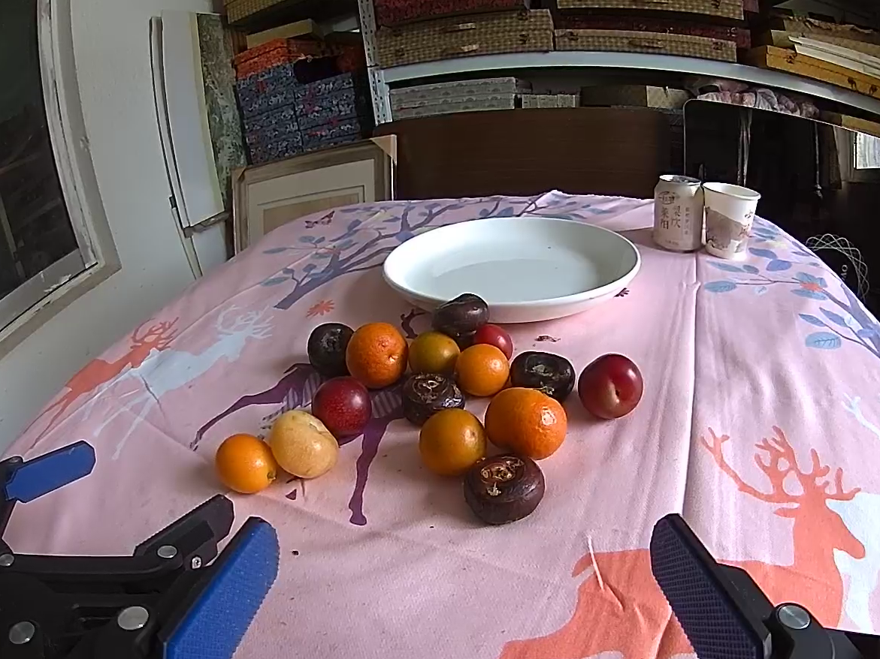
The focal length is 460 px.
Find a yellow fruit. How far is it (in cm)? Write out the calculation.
Position in the image: (303, 446)
Edges: (279, 417), (324, 473)
Span in pixels = sqrt((324 - 279)^2 + (473 - 417)^2) = 72 px
True span ≈ 4.2 cm
Distance from the camera = focal length * true span / span in pixels = 460 * 4.2 / 72 = 26.8 cm
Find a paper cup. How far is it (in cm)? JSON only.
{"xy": [728, 205], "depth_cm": 44.2}
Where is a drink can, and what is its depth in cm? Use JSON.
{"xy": [678, 195], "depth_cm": 47.6}
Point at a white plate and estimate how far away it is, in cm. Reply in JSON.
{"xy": [536, 269], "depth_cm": 47.4}
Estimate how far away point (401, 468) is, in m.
0.268
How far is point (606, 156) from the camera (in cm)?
115.1
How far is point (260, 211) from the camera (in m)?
1.434
